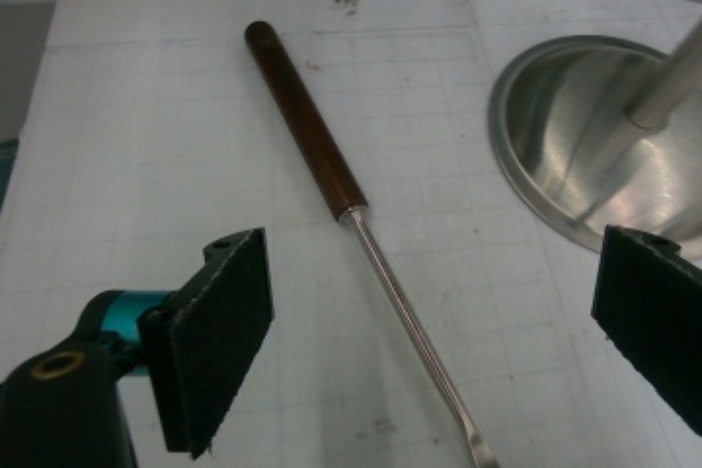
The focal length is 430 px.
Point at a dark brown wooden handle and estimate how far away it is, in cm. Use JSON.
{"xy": [334, 180], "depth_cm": 19.2}
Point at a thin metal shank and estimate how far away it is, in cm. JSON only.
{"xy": [351, 217], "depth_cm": 19.2}
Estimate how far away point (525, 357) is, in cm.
18.0
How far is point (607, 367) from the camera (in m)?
0.18
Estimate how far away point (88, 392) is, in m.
0.05
